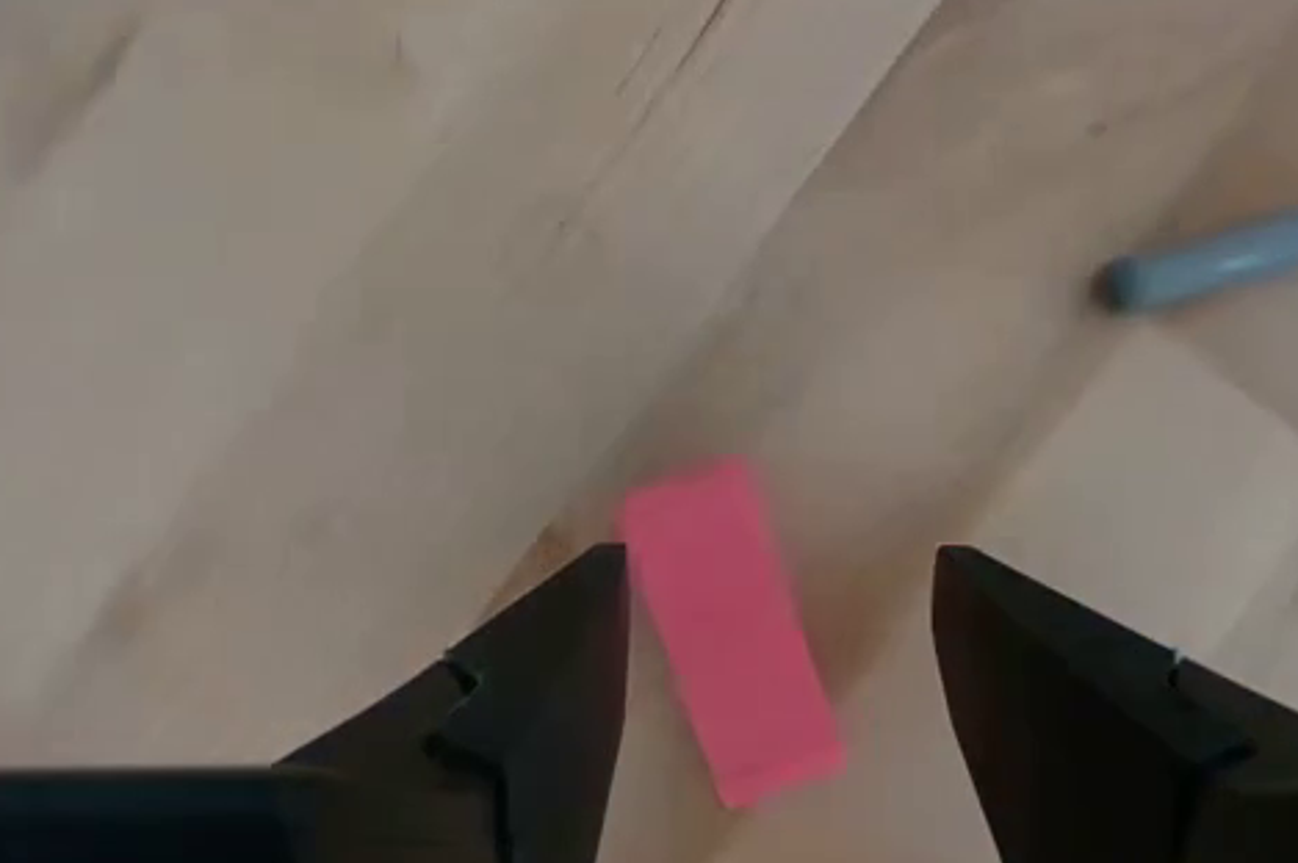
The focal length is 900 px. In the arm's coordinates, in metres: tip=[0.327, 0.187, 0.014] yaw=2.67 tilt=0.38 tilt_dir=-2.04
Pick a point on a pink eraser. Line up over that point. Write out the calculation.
Pink eraser: at (729, 632)
Spot straight below the gripper: (778, 557)
Error right in the picture ≈ -0.008 m
Error up in the picture ≈ -0.011 m
Picture right, in the arm's axes = (cos(yaw), sin(yaw)) = (cos(2.67), sin(2.67)) = (-0.891, 0.454)
Picture up, in the arm's axes = (-sin(yaw), cos(yaw)) = (-0.454, -0.891)
Move = error right × picture right + error up × picture up = -0.008 × (-0.891, 0.454) + (-0.011) × (-0.454, -0.891) = (0.012, 0.006) m
Goal = tip + move = (0.327, 0.187) + (0.012, 0.006) = (0.339, 0.193) m
Distance to move = √(0.012² + 0.006²) = 0.013 m
Lined up before moving (within 0.02 m)? 0.013 < 0.02, so yes
